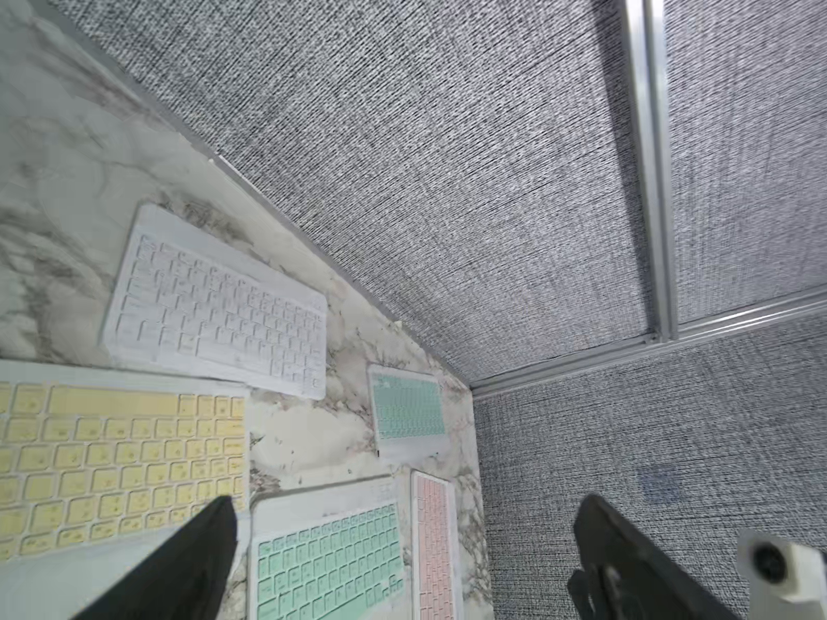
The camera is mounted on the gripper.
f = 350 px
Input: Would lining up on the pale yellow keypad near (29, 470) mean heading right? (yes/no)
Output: No
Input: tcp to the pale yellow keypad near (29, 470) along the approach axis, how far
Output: 0.096 m
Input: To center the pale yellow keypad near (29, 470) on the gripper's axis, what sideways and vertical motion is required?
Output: 0.241 m to the left and 0.097 m down
